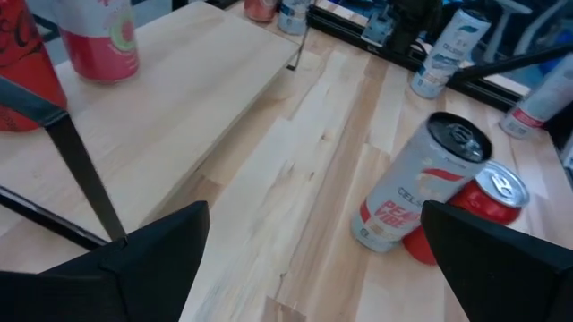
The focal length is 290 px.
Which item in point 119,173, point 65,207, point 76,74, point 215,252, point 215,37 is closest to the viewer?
point 65,207

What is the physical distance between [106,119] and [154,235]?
10.44 inches

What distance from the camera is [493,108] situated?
0.617 m

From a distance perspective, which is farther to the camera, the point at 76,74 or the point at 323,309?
the point at 76,74

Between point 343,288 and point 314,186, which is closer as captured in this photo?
point 343,288

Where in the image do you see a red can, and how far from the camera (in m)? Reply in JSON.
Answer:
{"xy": [21, 76], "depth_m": 0.220}

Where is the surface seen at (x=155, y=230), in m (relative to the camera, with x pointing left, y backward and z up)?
(0.037, -0.079, -0.018)

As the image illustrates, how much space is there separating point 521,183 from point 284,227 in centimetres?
22.8

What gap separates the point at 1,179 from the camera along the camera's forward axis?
0.225 meters

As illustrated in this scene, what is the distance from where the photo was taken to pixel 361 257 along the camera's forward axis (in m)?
0.313

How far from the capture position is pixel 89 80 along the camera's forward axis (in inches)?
12.29

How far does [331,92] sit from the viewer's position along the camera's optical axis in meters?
0.498

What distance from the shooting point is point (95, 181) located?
0.146 meters

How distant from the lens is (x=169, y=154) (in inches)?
11.05

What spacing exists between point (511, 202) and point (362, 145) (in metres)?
0.214

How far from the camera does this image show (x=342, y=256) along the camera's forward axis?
30.8cm

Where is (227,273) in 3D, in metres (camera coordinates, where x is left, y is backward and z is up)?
(0.057, -0.267, -0.101)

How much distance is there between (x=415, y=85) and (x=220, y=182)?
0.442m
